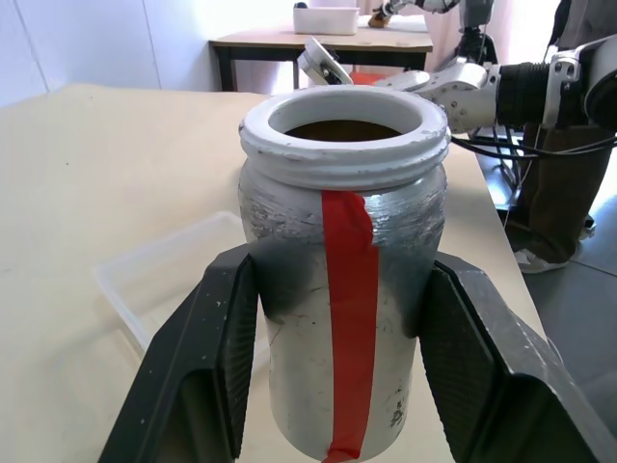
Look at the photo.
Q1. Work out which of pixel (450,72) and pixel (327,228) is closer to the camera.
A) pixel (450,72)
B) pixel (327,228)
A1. B)

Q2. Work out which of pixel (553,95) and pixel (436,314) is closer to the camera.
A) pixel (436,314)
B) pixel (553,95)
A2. A)

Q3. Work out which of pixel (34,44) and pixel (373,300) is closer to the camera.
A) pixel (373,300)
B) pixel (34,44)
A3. A)

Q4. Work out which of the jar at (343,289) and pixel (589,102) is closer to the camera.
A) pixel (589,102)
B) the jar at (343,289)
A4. B)

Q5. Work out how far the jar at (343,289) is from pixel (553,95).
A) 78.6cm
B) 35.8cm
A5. B)

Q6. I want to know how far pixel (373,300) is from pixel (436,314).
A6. 1.6cm.

